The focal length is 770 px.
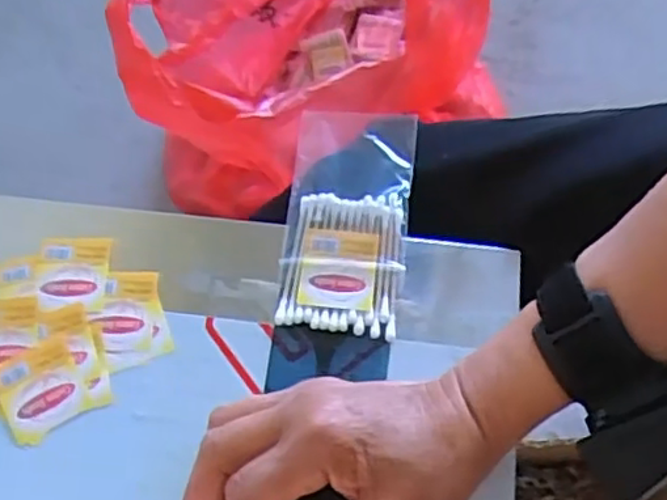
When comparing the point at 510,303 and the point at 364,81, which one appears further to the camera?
the point at 364,81

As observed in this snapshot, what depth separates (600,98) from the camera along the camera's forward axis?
40.90 inches

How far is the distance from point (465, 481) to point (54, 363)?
211 millimetres

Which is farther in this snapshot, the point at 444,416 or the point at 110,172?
the point at 110,172

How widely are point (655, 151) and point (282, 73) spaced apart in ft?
2.06

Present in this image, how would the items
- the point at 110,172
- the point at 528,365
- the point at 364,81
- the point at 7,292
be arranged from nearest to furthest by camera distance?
1. the point at 528,365
2. the point at 7,292
3. the point at 364,81
4. the point at 110,172

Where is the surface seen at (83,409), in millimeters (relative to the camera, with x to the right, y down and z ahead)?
(-123, 78, 385)

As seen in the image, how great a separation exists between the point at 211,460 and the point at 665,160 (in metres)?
0.26

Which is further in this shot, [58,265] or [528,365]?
[58,265]

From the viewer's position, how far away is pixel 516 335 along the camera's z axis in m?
0.33

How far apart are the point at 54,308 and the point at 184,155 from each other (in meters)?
0.51

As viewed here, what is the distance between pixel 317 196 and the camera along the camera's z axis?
42.1 centimetres

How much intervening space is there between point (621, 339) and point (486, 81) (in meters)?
0.63

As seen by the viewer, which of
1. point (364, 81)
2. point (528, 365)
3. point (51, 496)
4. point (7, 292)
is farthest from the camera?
point (364, 81)

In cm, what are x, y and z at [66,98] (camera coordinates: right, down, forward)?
(-36.3, -20.6, 105.0)

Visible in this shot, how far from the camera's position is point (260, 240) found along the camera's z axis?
0.42 metres

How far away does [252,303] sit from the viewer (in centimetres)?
40.7

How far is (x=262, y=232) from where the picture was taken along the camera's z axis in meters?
0.42

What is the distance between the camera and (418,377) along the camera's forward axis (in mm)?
388

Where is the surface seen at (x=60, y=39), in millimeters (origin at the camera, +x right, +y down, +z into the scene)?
(-392, -303, 1111)

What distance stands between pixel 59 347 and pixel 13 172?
68.0 centimetres

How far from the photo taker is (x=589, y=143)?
41.4 cm

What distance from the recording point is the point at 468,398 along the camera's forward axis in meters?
0.33
